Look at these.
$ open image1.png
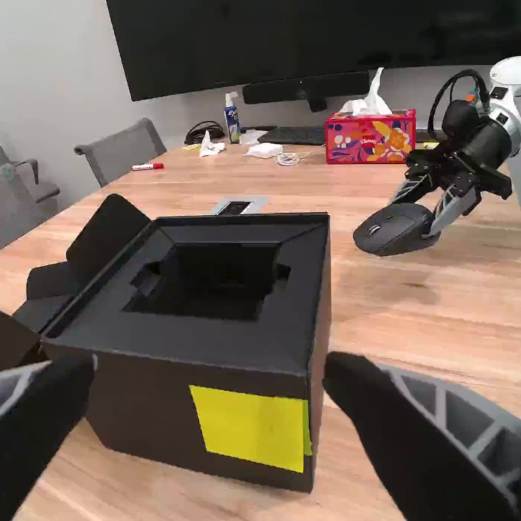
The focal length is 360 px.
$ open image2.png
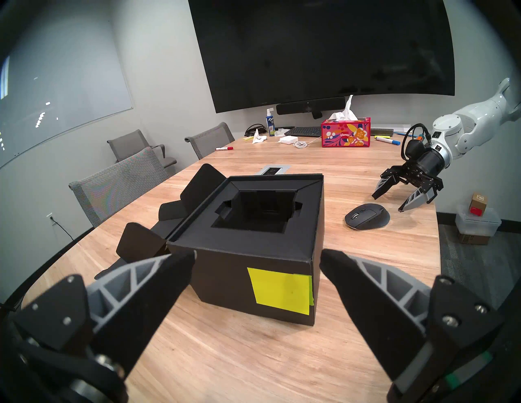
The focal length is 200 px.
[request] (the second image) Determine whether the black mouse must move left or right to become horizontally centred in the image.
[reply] Left
